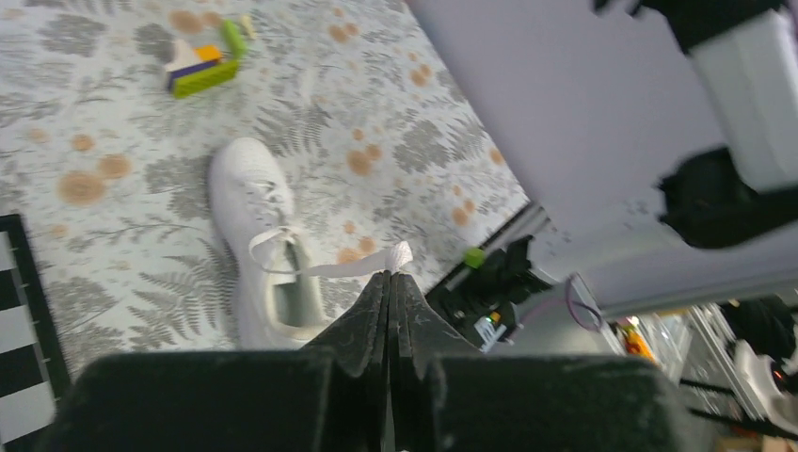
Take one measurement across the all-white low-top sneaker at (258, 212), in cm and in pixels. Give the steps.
True size ~ 21.1 cm
Edge pixels: (214, 156), (319, 289)
Size in pixels = sqrt((319 - 214)**2 + (289 - 156)**2) = 169 px
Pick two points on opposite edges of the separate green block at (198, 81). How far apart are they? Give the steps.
True size ~ 9.5 cm
Edge pixels: (172, 90), (238, 68)
Size in pixels = sqrt((238 - 172)**2 + (90 - 68)**2) = 70 px
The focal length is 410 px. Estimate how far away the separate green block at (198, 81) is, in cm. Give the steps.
Distance from the camera = focal length * true size / size in pixels = 410 * 9.5 / 70 = 55.6 cm
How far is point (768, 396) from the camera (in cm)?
119.7
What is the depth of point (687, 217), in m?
0.412
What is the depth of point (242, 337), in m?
0.466
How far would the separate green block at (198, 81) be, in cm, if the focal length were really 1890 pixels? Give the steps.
Distance from the camera = focal length * true size / size in pixels = 1890 * 9.5 / 70 = 256.5 cm
